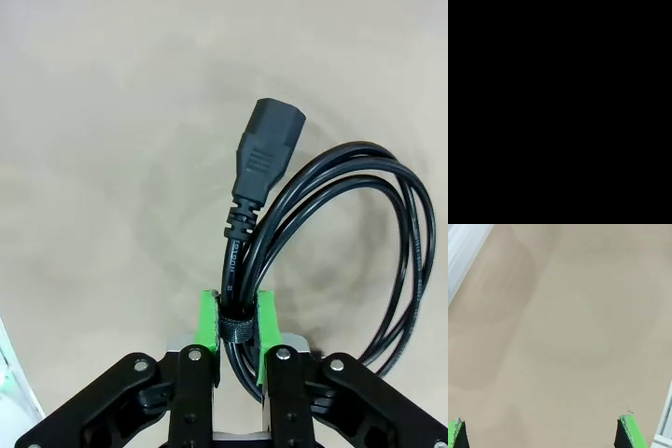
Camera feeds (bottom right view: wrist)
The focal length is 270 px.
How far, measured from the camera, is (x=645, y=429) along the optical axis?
0.336 m

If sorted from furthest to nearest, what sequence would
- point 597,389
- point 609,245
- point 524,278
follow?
point 609,245 → point 524,278 → point 597,389

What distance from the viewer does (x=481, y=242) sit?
1.305 feet

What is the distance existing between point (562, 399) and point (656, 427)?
13.7cm

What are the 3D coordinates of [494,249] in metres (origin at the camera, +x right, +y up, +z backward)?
(-0.105, 0.143, -0.414)

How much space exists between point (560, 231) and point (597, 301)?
14.5 cm

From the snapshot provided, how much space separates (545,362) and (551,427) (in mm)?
88

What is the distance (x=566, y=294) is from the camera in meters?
0.393

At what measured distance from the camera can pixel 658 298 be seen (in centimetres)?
40.3

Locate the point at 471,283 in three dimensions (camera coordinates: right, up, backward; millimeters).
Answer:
(-135, 82, -391)

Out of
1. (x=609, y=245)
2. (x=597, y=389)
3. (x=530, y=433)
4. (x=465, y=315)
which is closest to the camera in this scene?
(x=530, y=433)

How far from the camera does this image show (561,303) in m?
0.388

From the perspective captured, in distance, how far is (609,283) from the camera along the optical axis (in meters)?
0.405

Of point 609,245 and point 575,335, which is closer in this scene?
point 575,335

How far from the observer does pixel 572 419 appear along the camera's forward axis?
0.335 meters

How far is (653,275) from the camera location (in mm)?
417

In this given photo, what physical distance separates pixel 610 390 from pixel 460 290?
265mm

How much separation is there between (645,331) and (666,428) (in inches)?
9.02

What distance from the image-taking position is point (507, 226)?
43.3 centimetres

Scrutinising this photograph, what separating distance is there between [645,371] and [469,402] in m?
0.246

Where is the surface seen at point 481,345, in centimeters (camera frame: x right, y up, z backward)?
(-10.9, -1.2, -36.0)

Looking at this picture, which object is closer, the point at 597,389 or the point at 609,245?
the point at 597,389
